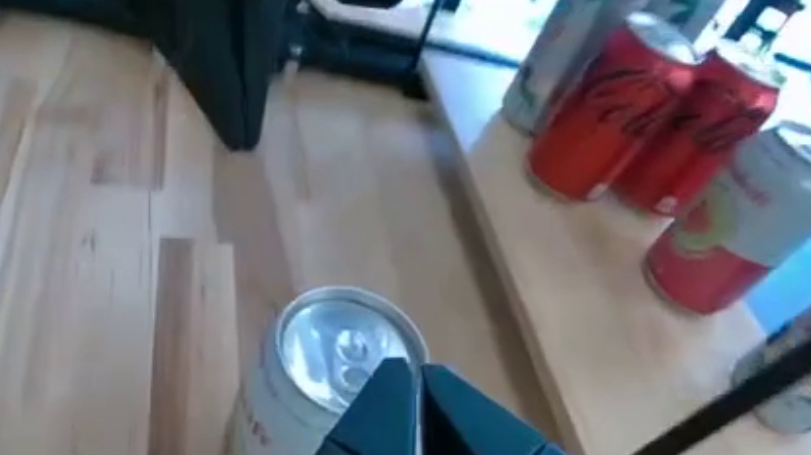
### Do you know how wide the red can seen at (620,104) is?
56 mm

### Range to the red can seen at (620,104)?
Approximately 398 mm.

